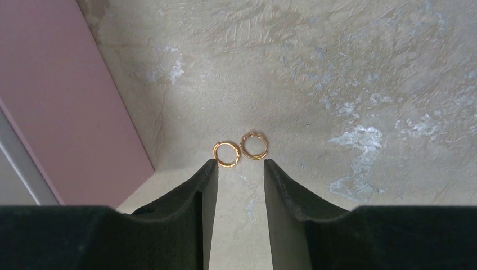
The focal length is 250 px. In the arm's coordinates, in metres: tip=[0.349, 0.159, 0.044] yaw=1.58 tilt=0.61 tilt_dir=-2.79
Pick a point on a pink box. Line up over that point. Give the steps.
Pink box: at (62, 105)
Spot straight below the gripper: (251, 145)
Error right in the picture: about -0.103 m
Error up in the picture: about 0.037 m
Picture right, in the arm's axes = (cos(yaw), sin(yaw)) = (cos(1.58), sin(1.58)) = (-0.009, 1.000)
Picture up, in the arm's axes = (-sin(yaw), cos(yaw)) = (-1.000, -0.009)
Move = error right * picture right + error up * picture up = -0.103 * (-0.009, 1.000) + 0.037 * (-1.000, -0.009) = (-0.036, -0.103) m
Goal = tip + move = (0.349, 0.159) + (-0.036, -0.103) = (0.313, 0.056) m
Distance to move = sqrt((-0.036)^2 + (-0.103)^2) = 0.109 m
Already lined up (within 0.02 m)? 0.109 >= 0.02, so no
